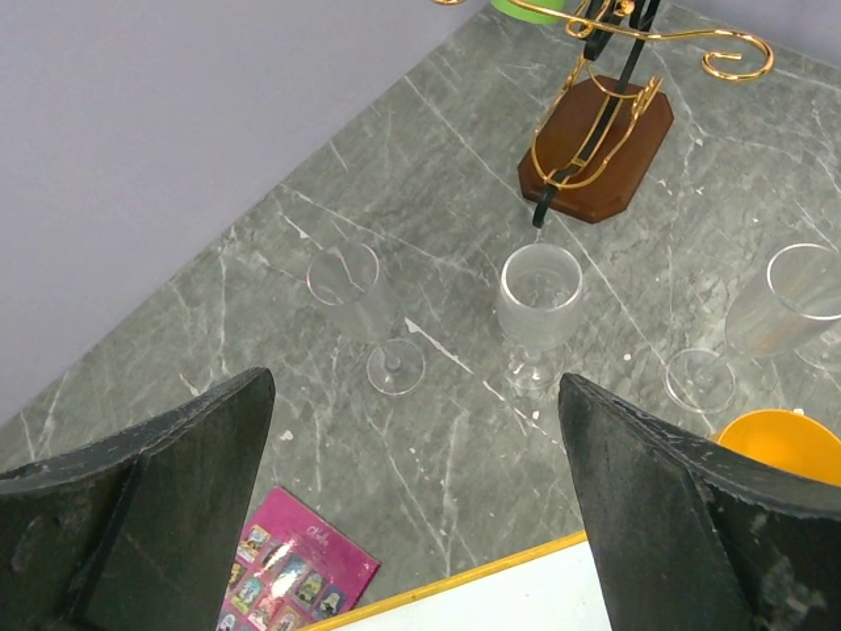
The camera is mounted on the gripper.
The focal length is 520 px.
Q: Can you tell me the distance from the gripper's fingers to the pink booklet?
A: Approx. 41 centimetres.
